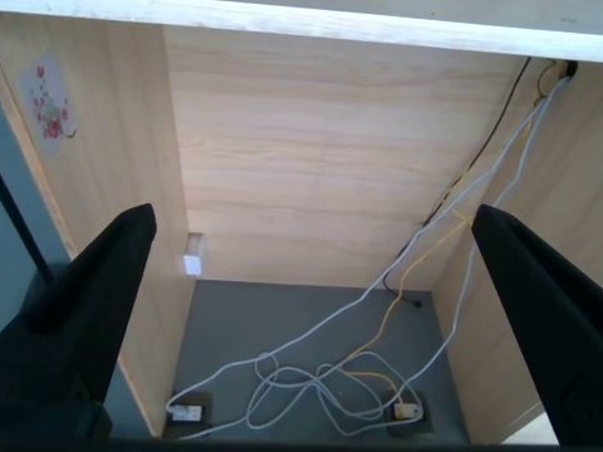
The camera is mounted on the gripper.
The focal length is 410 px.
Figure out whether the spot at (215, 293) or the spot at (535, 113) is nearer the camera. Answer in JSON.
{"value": "spot at (535, 113)"}
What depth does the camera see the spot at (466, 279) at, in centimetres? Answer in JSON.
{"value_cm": 110.5}
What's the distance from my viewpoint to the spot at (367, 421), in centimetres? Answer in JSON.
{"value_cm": 104.5}
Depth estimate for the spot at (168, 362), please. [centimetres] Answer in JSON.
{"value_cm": 98.1}
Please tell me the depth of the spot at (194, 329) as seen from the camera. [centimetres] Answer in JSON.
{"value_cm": 115.6}
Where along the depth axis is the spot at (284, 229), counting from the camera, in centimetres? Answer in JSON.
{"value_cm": 111.7}
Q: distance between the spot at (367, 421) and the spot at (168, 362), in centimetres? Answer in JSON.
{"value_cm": 50.9}
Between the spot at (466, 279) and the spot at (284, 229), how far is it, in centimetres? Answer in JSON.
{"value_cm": 49.1}
